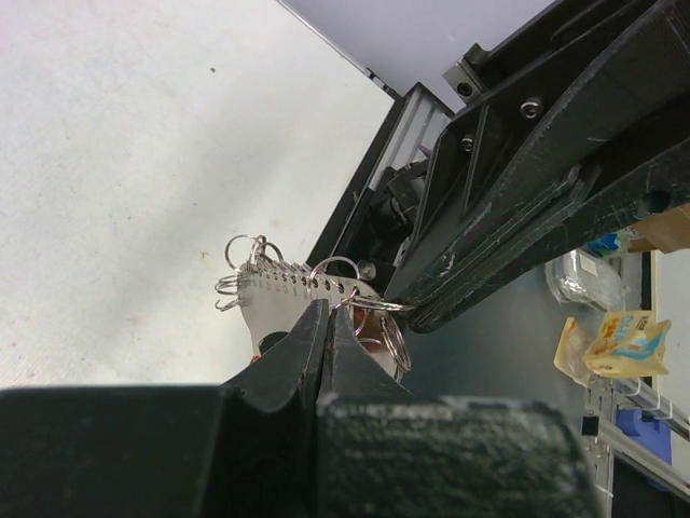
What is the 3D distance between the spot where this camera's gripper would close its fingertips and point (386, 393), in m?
0.07

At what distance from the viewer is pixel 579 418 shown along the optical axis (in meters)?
0.69

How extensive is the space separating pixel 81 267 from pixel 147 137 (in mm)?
169

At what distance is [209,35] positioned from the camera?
1.877ft

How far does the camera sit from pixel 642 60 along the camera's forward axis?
0.10 meters

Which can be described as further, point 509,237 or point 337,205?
point 337,205

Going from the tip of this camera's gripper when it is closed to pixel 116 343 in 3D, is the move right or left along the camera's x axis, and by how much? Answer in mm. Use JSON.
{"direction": "left", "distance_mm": 214}

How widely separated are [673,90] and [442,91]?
2.288ft

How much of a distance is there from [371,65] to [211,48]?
30.1 cm

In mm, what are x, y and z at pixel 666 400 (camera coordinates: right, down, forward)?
(597, 252, 772)

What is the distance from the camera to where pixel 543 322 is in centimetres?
72.3

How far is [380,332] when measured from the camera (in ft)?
0.51

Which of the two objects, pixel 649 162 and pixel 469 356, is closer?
pixel 649 162

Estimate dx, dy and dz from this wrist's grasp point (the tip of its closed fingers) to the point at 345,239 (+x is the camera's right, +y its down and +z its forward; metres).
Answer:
(0.009, -0.051, 0.426)

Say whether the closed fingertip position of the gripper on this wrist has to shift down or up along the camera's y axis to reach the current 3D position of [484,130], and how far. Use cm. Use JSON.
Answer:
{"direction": "up", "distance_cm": 6.6}

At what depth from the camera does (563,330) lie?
2.411ft

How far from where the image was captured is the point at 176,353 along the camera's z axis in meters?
0.43

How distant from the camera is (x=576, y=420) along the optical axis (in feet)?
2.26

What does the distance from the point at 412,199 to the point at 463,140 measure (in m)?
0.32

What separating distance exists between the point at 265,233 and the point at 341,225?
111mm

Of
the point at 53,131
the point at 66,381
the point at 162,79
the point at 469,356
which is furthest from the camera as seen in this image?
the point at 469,356

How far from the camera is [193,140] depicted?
514 millimetres

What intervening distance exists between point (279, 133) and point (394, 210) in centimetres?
19.3

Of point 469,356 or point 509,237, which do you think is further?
point 469,356

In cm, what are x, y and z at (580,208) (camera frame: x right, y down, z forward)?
(6.8, -1.6, 12.0)

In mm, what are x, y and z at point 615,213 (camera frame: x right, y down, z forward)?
(82, -15, 127)

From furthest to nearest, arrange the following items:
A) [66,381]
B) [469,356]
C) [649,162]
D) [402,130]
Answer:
[402,130], [469,356], [66,381], [649,162]
